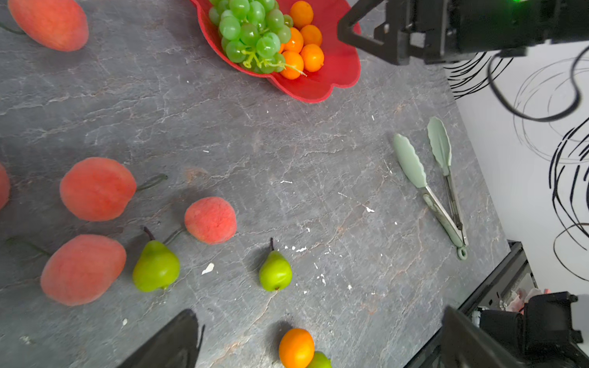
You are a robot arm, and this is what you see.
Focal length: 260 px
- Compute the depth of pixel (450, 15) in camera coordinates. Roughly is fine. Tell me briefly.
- Roughly 17 cm.
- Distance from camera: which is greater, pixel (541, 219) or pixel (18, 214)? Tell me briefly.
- The farther one is pixel (541, 219).
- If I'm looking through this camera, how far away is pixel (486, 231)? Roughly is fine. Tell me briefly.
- Approximately 52 cm.
